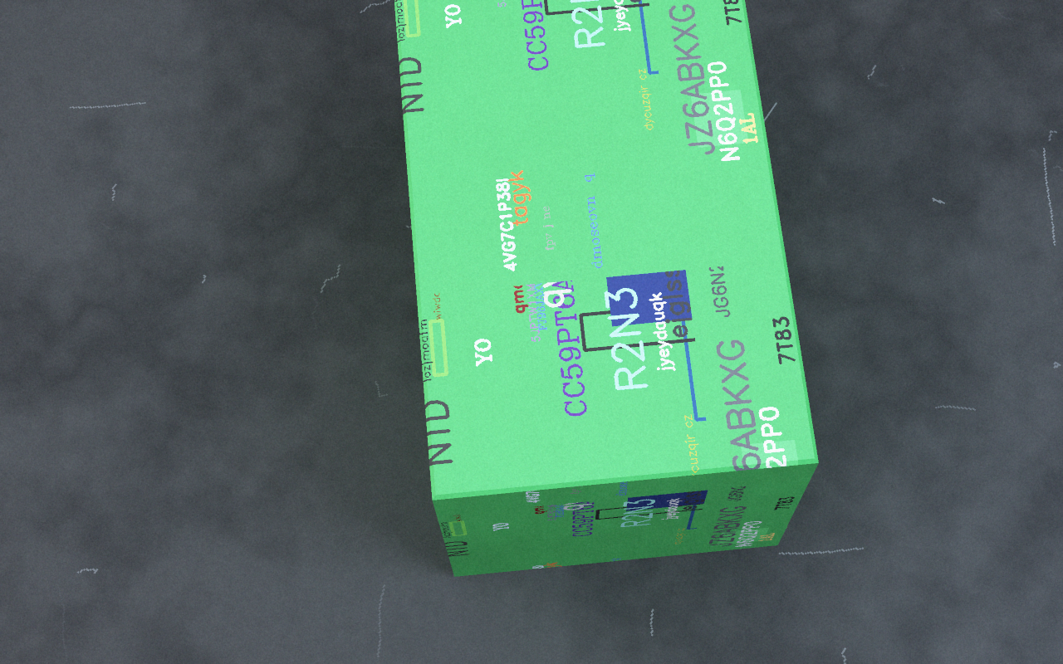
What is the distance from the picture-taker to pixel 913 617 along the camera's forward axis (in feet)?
1.313

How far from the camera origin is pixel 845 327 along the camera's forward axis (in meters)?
0.426

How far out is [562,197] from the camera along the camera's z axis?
360mm

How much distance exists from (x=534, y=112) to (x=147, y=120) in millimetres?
132

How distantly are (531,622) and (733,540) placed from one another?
51mm

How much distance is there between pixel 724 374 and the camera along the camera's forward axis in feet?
1.134

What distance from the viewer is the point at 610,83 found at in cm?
37.0

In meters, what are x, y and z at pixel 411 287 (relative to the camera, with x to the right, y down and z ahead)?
(-0.031, -0.011, 0.432)

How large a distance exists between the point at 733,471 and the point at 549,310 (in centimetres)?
5.0

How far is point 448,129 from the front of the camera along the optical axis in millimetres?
366

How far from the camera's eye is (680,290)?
1.156 ft

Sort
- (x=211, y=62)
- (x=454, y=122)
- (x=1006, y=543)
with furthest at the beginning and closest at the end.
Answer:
1. (x=211, y=62)
2. (x=1006, y=543)
3. (x=454, y=122)

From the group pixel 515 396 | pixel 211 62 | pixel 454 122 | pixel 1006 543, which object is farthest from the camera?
pixel 211 62

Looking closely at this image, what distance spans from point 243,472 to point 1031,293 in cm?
20.2

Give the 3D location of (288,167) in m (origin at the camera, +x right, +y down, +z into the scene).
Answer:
(-0.064, -0.043, 0.445)

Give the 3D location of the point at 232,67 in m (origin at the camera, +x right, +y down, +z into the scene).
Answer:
(-0.080, -0.071, 0.455)

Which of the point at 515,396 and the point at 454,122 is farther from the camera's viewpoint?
the point at 454,122

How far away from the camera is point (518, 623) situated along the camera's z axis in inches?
15.80

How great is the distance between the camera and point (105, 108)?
45.2 cm

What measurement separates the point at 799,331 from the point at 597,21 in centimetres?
10.0

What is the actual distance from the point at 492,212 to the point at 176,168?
0.122 meters

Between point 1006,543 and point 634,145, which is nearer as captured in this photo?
point 634,145
